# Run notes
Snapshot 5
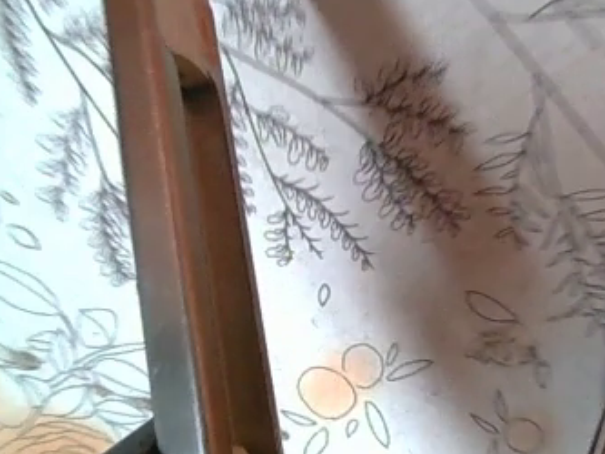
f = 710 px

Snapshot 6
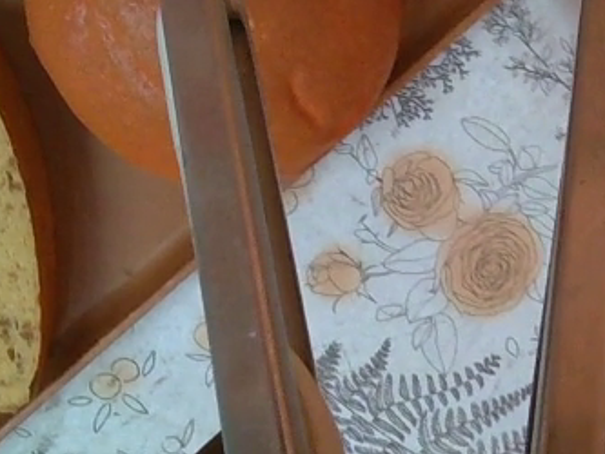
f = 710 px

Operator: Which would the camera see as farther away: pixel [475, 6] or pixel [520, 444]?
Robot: Pixel [520, 444]
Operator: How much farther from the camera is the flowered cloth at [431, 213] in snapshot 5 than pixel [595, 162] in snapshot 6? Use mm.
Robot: 57 mm
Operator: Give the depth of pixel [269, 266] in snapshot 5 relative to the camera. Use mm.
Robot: 146 mm
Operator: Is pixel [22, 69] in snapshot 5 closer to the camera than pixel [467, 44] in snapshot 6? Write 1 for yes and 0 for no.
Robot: 1
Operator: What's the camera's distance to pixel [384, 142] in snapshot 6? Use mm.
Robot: 230 mm
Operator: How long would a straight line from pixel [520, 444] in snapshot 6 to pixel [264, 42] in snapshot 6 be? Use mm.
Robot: 197 mm
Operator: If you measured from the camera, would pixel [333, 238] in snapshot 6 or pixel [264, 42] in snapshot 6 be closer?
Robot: Pixel [264, 42] in snapshot 6
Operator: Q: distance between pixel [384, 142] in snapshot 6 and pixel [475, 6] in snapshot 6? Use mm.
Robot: 52 mm
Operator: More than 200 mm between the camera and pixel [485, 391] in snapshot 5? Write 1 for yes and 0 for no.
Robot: 0
